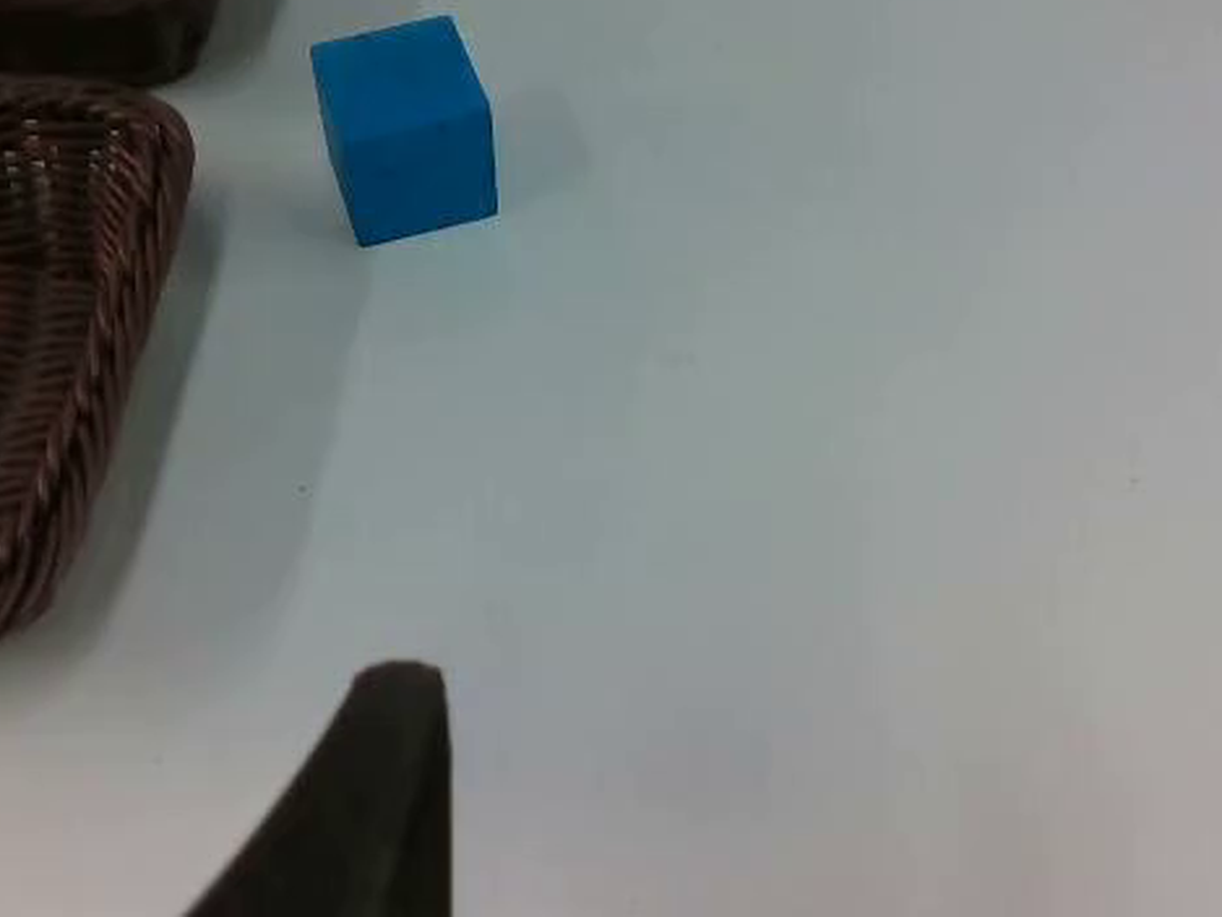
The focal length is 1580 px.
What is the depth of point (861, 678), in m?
0.418
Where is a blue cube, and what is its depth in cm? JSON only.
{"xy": [405, 128], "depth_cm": 49.1}
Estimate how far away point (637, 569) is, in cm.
44.2
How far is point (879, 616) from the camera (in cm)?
43.0
